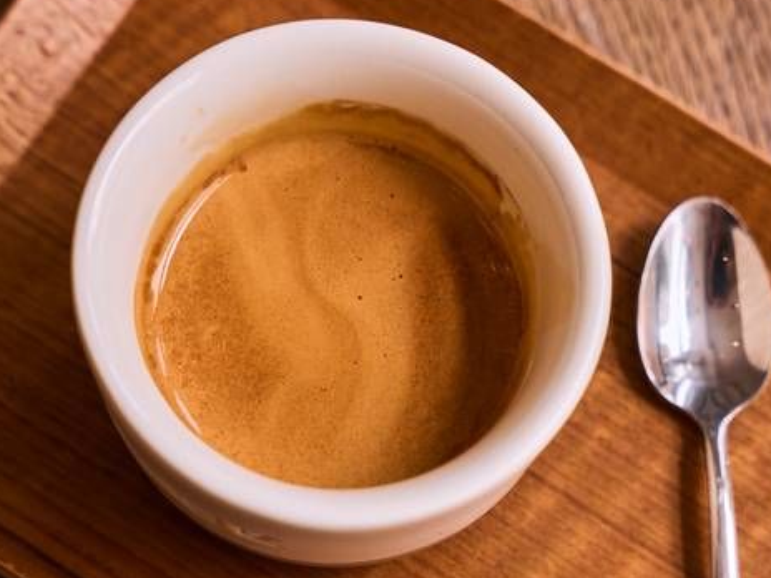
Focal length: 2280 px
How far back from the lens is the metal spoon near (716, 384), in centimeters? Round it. 35 centimeters
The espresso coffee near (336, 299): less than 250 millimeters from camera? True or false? false
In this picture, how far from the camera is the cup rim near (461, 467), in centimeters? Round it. 31 centimeters
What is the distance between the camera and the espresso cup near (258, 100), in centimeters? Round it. 33 centimeters
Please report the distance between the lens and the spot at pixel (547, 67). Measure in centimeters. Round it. 36 centimeters
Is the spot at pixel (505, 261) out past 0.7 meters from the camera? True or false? false
